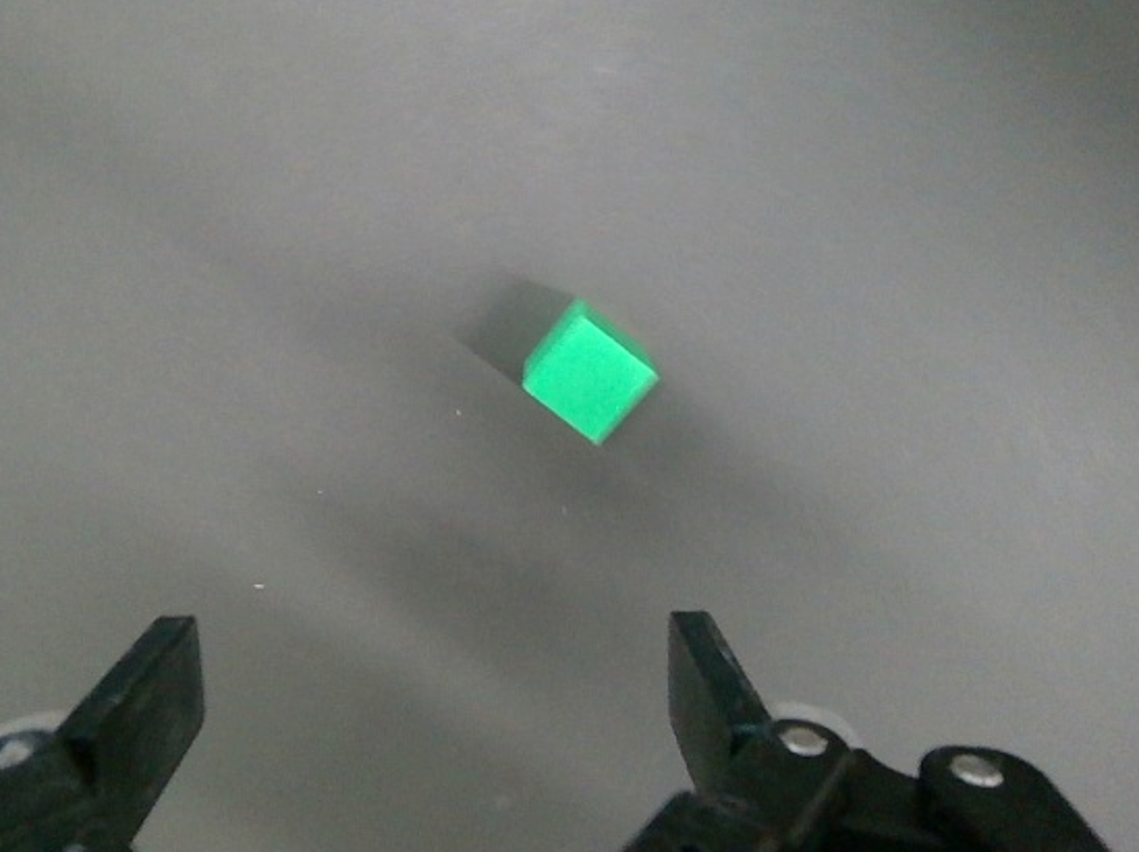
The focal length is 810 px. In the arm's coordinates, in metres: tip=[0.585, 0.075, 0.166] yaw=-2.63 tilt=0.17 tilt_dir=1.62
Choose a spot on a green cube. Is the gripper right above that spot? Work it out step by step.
Green cube: pixel (586, 374)
Where the gripper would land: (494, 415)
Offset right in the image ~ 0.035 m
Offset up in the image ~ 0.026 m
Image right, in the arm's axes = (cos(yaw), sin(yaw)) = (cos(-2.63), sin(-2.63)) = (-0.872, -0.490)
Image up, in the arm's axes = (-sin(yaw), cos(yaw)) = (0.490, -0.872)
Move = offset right * image right + offset up * image up = 0.035 * (-0.872, -0.490) + 0.026 * (0.490, -0.872) = (-0.018, -0.040) m
New position = tip + move = (0.585, 0.075) + (-0.018, -0.040) = (0.567, 0.035) m
Length of the move = sqrt((-0.018)**2 + (-0.040)**2) = 0.044 m
Lined up (within 0.02 m)? 0.044 >= 0.02, so no
